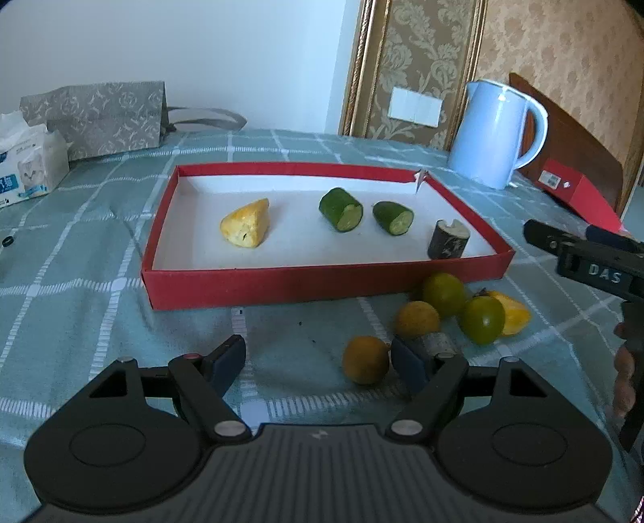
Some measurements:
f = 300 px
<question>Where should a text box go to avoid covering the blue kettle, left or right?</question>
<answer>left</answer>
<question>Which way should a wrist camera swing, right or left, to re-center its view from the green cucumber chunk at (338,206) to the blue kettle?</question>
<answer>right</answer>
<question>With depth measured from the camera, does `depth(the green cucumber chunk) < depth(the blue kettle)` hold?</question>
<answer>yes</answer>
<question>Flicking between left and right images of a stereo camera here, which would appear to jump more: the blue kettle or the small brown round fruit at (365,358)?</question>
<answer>the small brown round fruit</answer>
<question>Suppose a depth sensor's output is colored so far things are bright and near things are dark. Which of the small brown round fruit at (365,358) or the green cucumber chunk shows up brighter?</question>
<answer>the green cucumber chunk</answer>
